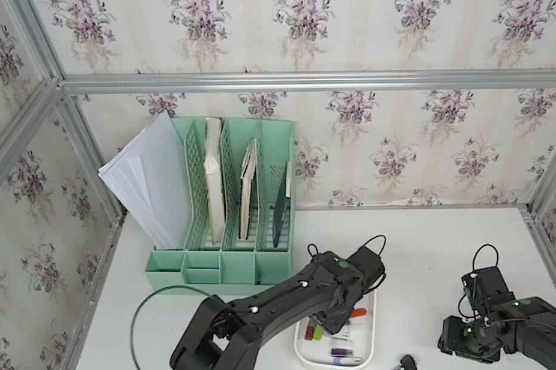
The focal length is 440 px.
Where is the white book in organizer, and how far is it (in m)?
(212, 164), 0.945 m
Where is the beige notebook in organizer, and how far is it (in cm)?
(251, 157), 104.1 cm
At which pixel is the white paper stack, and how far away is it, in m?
(150, 178), 0.965 m
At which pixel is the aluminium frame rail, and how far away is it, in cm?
(496, 79), 98.0 cm
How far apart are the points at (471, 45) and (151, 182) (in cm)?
75.6
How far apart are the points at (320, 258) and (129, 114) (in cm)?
65.7
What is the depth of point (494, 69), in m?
0.982
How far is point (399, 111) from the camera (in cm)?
106.5
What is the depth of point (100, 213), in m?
1.195
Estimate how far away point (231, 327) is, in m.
0.571
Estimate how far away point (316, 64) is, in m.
0.972
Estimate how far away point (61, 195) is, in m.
1.012
